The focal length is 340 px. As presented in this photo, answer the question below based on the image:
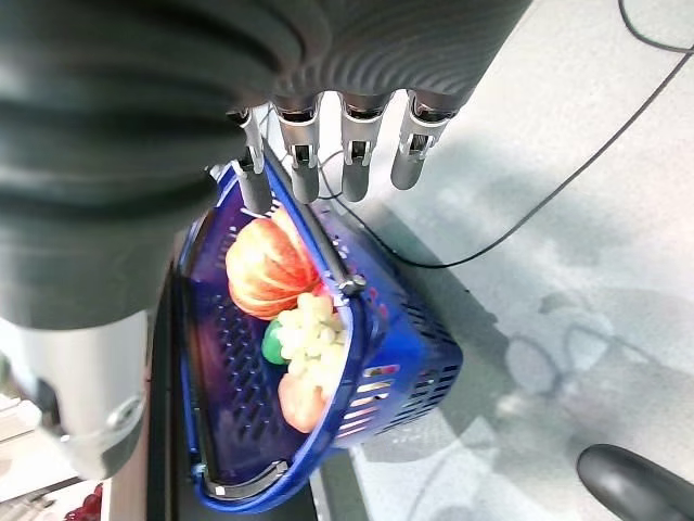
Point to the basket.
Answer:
(418,364)

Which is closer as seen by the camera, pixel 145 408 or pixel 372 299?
pixel 372 299

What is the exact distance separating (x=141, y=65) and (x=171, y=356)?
510 millimetres

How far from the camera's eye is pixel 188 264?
614 millimetres

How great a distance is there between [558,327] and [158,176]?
0.592m

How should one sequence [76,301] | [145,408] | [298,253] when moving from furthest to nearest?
[298,253]
[145,408]
[76,301]

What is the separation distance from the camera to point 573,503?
46.3cm

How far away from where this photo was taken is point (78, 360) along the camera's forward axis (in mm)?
63

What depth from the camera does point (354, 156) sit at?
156mm

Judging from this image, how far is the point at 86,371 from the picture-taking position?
0.065 metres

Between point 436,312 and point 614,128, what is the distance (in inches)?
15.20

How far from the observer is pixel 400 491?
628 millimetres

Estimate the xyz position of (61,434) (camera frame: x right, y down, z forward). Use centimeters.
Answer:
(-5.3, 3.1, 6.7)

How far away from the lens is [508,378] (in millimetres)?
543

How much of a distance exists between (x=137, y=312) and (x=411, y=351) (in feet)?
1.110

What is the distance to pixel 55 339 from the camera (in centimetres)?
6.0

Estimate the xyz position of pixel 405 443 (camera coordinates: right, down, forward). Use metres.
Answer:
(0.137, 0.304, 0.634)

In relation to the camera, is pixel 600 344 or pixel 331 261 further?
pixel 600 344
